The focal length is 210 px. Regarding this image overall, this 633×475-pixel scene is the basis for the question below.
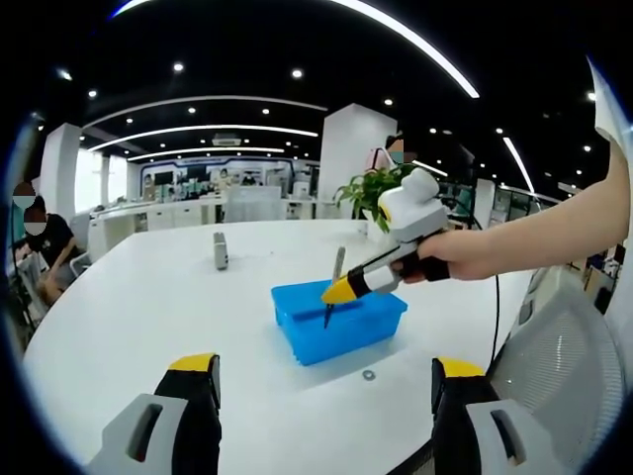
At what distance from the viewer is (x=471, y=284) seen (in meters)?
0.49

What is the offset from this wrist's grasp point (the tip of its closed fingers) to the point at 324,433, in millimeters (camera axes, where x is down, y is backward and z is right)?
(104, -26, -6)

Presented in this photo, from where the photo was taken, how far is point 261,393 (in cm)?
18.0

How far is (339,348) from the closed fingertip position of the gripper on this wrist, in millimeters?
136

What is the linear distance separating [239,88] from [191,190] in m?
2.79

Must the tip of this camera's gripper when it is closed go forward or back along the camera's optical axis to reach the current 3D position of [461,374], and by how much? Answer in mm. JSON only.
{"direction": "back", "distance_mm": 41}

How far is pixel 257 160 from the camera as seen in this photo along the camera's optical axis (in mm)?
4556

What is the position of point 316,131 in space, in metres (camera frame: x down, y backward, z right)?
(-2.993, -4.312, -0.241)

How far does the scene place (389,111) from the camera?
9.442 ft

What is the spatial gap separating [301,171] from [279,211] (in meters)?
3.37

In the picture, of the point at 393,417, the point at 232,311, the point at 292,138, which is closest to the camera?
the point at 393,417

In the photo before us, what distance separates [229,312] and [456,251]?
1.109 ft

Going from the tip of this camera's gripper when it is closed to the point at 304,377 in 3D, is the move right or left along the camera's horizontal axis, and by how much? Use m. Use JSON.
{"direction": "left", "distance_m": 0.030}

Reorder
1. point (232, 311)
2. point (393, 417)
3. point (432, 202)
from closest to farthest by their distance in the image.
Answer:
point (393, 417)
point (432, 202)
point (232, 311)

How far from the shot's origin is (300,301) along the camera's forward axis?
0.32m

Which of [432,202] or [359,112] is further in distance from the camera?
[359,112]

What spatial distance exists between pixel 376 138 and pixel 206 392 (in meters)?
3.59

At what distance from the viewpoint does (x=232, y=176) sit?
175.53 inches

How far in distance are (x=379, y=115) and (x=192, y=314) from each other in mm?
3696

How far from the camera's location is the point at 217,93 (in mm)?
2339

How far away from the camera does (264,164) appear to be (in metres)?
4.61

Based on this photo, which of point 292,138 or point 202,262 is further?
point 292,138

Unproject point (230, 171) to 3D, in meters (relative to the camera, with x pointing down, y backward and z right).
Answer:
(-2.094, -4.423, -2.356)

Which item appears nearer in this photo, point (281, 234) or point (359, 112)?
point (281, 234)

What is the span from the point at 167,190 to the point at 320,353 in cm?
545.0

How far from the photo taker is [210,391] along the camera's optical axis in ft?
0.22

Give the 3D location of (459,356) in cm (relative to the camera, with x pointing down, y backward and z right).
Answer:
(14.7, -23.8, 19.5)
